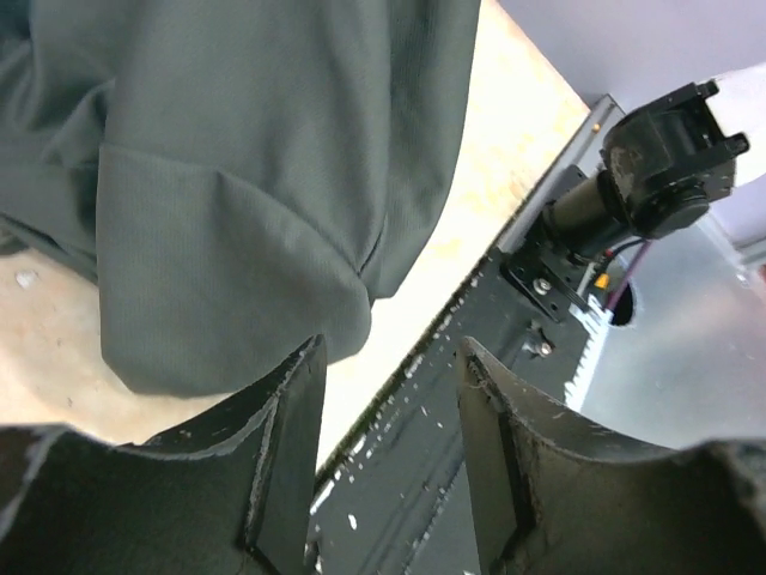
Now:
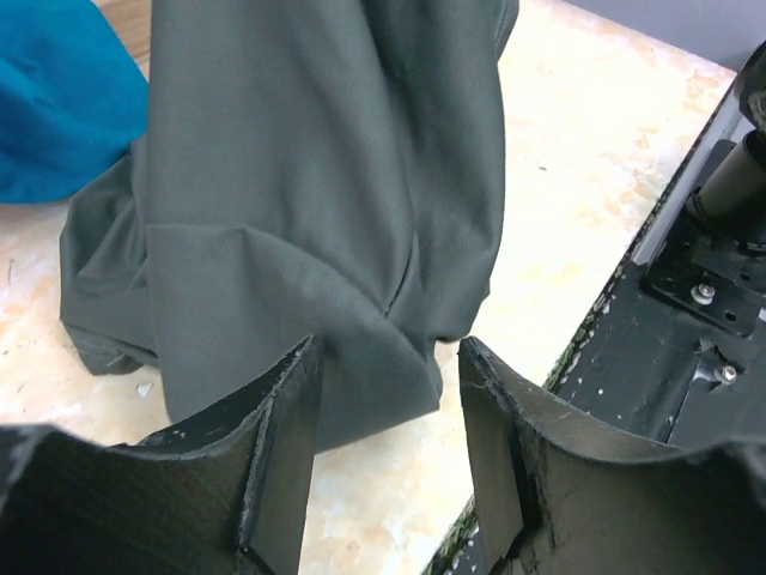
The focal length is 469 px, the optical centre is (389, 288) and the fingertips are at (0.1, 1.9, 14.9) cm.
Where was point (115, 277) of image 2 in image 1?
[4, 139]
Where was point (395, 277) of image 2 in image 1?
[369, 244]
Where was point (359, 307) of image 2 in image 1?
[336, 266]
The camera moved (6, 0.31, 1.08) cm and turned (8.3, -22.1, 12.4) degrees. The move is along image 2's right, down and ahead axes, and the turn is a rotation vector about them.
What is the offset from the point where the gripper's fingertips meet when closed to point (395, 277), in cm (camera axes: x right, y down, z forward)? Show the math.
Match in image 1: (369, 244)
Lens distortion: small
Without the rotation = (369, 244) rotated by (-8.3, 22.1, -12.4) degrees = (553, 297)
Shift in x = 553 - 395 = 158 px
Pixels from centre = 553 - 389 = 164 px
Depth = (focal length * move right - pixels from centre * move ahead) / shift = (469 * 6 - 164 * 1.08) / 158 = (2814 - 177.12) / 158 = 2636.88 / 158 = 16.7 cm
Right of the camera = (x - centre x) * depth / focal length = (395 - 389) * 16.7 / 469 = 0.2 cm
Down from the camera = (y - centre y) * depth / focal length = (277 - 288) * 16.7 / 469 = -0.4 cm
From the fingertips = (right, down, depth) - fingertips = (0.2, -0.4, 16.7) - (0.1, 1.9, 14.9) = (0.1, -2.3, 1.8) cm
Between the fingers? no
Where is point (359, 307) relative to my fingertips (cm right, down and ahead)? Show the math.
Match in image 1: (336, 266)
Lens distortion: small
Without the rotation = (336, 266) rotated by (-8.3, 22.1, -12.4) degrees = (523, 327)
Shift in x = 523 - 359 = 164 px
Pixels from centre = 523 - 389 = 134 px
Depth = (focal length * move right - pixels from centre * move ahead) / shift = (469 * 6 - 134 * 1.08) / 164 = (2814 - 144.72) / 164 = 2669.28 / 164 = 16.3 cm
Right of the camera = (x - centre x) * depth / focal length = (359 - 389) * 16.3 / 469 = -1.0 cm
Down from the camera = (y - centre y) * depth / focal length = (307 - 288) * 16.3 / 469 = 0.7 cm
From the fingertips = (right, down, depth) - fingertips = (-1.0, 0.7, 16.3) - (0.1, 1.9, 14.9) = (-1.1, -1.2, 1.4) cm
Between the fingers? no
